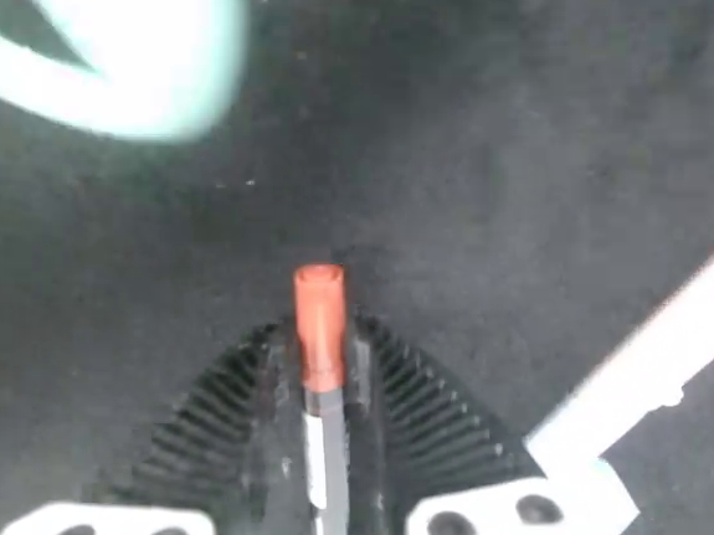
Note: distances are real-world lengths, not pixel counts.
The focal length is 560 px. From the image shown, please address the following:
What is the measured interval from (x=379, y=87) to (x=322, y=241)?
3.4 centimetres

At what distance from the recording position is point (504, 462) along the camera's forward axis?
0.289 feet

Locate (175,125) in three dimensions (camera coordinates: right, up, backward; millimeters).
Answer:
(-35, 27, -109)

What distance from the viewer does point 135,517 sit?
0.251 ft

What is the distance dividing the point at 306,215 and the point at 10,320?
0.236 feet

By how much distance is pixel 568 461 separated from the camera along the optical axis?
0.141 metres

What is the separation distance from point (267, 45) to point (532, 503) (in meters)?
0.087

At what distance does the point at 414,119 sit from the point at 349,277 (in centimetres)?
3.6

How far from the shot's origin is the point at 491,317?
0.413ft

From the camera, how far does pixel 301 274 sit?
0.398 ft

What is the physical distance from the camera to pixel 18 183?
11.6 cm

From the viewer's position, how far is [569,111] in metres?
0.104

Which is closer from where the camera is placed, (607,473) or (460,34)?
(460,34)

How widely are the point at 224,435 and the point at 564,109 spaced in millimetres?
85

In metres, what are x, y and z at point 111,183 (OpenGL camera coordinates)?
(-0.049, 0.017, -0.115)

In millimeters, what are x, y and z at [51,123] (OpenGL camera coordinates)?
(-58, 27, -110)

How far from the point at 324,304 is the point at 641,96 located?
2.93 inches

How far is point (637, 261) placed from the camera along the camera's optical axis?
0.384 ft

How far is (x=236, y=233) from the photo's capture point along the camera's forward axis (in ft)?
0.389
